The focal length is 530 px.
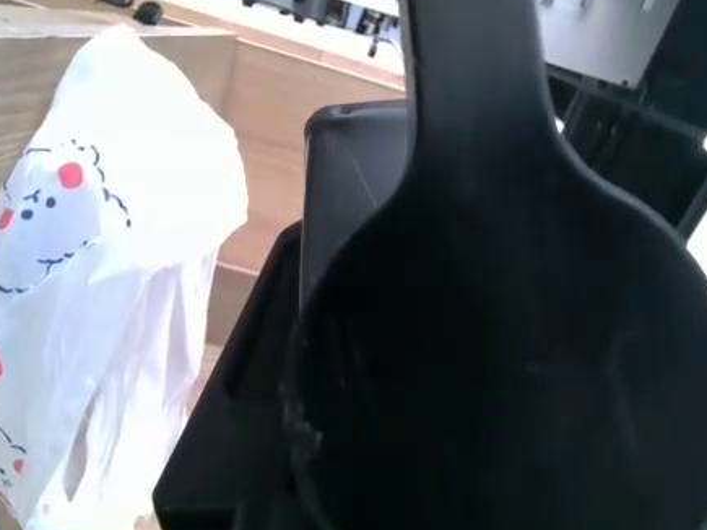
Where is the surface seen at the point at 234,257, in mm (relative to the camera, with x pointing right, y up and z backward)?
(-180, 12, -802)

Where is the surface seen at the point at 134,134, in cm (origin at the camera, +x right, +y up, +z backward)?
(-12.1, 7.2, -29.0)

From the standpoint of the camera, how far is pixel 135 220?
0.282 meters

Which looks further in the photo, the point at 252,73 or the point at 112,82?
the point at 252,73

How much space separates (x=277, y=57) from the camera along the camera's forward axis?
0.714 m

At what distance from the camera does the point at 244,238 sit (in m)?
0.798

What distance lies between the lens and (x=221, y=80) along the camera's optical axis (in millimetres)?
694

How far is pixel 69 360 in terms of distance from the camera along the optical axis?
11.19 inches

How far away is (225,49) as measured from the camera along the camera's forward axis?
0.671 m

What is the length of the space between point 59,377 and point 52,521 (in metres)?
0.140

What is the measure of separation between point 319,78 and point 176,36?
25.8cm

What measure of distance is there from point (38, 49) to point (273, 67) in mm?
452

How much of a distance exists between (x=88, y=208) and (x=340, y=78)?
0.509 meters

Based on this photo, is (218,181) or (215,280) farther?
(215,280)

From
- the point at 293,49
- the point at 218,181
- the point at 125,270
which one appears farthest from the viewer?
the point at 293,49

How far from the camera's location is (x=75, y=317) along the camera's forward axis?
278mm

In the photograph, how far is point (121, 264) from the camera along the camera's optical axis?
0.277 meters

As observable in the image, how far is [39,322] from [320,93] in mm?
534

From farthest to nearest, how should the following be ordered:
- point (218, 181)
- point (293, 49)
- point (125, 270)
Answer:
1. point (293, 49)
2. point (218, 181)
3. point (125, 270)

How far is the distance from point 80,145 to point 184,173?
2.18 inches

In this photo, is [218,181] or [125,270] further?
[218,181]

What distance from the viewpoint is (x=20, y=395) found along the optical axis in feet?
0.930

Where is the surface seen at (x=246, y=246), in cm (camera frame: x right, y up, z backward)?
(-16.3, 2.9, -80.6)
